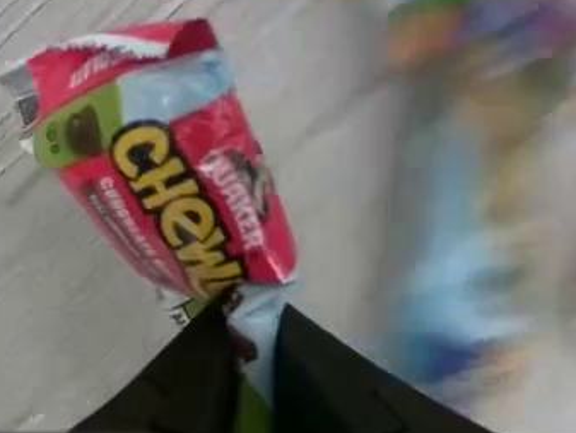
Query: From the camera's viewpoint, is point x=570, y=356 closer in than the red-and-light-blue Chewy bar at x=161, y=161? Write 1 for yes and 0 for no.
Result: 0
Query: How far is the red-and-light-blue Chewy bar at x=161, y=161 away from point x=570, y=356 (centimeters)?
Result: 18.1 centimeters or so.
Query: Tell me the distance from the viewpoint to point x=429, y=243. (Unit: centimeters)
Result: 17.7 centimeters, roughly.
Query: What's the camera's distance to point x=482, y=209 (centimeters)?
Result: It's about 18.2 centimeters away.
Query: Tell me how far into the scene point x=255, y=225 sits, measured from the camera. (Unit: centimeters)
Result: Roughly 8.7 centimeters from the viewpoint.
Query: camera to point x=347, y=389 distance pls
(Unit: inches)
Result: That's 2.8 inches.
